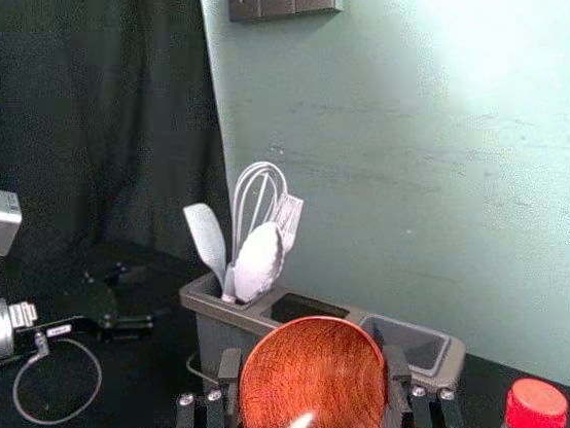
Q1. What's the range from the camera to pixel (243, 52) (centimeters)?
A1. Around 94.4 cm.

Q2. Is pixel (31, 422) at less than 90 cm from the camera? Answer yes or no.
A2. Yes.

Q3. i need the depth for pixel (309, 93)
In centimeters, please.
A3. Around 88.0 cm.

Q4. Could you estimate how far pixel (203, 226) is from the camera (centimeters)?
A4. Around 37.6 cm.

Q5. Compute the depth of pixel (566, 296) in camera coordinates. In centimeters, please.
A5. Around 71.2 cm.

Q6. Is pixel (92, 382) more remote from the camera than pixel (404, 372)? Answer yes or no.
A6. Yes.

